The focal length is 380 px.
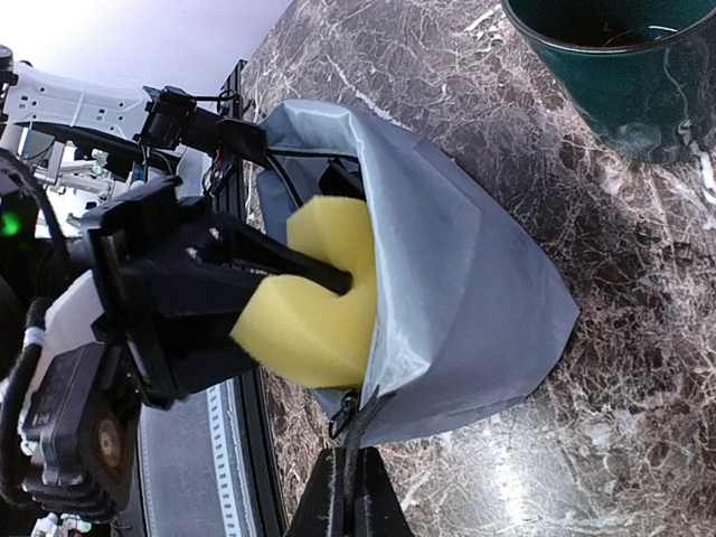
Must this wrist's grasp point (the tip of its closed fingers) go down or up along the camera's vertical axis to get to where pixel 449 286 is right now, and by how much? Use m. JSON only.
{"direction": "up", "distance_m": 0.047}

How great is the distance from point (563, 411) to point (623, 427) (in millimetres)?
29

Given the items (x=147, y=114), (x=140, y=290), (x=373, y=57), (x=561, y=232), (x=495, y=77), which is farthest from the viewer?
(x=147, y=114)

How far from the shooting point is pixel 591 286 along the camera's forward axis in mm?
145

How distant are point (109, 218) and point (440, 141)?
0.192 m

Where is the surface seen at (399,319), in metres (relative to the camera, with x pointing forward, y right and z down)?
(0.100, 0.014, 0.013)

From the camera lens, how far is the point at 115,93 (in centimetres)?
39.2

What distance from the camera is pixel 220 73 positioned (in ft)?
2.191

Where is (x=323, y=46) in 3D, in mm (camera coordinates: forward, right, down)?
(388, -27, -255)

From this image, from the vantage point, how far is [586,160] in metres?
0.155

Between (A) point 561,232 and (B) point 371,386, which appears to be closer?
(B) point 371,386

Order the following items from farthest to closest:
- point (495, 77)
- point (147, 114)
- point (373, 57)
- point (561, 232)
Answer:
1. point (147, 114)
2. point (373, 57)
3. point (495, 77)
4. point (561, 232)

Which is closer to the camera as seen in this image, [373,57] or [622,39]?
[622,39]

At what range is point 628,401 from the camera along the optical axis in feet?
0.399

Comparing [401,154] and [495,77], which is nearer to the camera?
[401,154]

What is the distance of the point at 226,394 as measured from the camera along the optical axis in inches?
14.60

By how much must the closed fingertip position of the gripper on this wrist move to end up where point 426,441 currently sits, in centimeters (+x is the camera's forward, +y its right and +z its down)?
(9.8, 4.3, 4.2)

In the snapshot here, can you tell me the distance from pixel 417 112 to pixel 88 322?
9.29 inches

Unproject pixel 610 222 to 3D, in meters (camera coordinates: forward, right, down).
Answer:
(0.143, 0.117, -0.021)

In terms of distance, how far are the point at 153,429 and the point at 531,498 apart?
0.616 m

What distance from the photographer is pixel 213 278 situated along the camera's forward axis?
132 millimetres

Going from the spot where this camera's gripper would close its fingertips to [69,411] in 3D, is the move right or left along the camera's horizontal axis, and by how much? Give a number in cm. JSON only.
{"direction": "left", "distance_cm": 7.6}

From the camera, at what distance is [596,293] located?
0.468 ft

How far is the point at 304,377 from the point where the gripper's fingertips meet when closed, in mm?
42

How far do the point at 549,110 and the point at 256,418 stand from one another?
32.9cm

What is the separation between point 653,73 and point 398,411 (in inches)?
4.91

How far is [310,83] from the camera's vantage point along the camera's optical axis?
38.7cm
